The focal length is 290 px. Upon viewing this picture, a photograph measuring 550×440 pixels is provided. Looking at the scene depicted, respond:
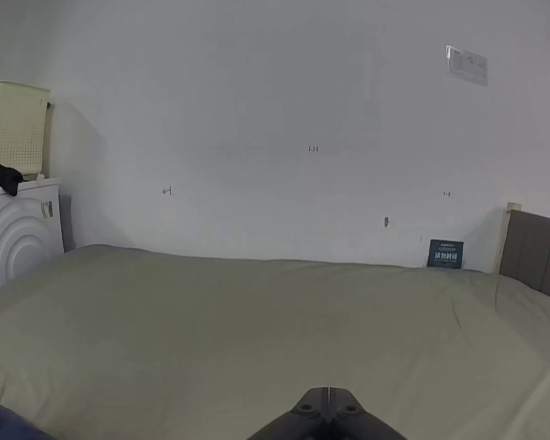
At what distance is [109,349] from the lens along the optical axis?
49.9 cm

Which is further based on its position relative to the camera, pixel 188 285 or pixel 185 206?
pixel 185 206

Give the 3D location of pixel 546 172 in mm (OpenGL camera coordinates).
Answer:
(1342, 311, -1022)

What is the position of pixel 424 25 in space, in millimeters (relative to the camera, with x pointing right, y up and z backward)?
(616, 926, -1033)

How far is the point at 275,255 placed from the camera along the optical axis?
1247mm

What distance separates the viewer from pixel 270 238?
124.2 cm

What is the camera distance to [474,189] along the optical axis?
3.613 ft

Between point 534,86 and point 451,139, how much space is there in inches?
24.98

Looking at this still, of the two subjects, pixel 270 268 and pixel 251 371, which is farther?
pixel 270 268

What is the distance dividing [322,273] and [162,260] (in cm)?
61.9

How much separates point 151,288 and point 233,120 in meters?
0.749

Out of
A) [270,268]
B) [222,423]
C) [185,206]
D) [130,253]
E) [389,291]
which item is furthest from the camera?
[185,206]

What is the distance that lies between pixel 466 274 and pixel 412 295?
432 mm

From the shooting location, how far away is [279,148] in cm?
119.3

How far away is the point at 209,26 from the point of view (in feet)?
3.798

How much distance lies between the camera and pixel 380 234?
1.184 m

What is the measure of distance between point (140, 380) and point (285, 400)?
0.254 meters

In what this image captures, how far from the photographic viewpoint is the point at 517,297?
2.373 ft

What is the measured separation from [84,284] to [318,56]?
121.8 cm

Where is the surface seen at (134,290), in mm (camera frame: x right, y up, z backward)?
(-424, -190, -795)

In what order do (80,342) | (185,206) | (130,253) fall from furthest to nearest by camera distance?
(185,206) > (130,253) > (80,342)

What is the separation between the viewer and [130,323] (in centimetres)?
60.5
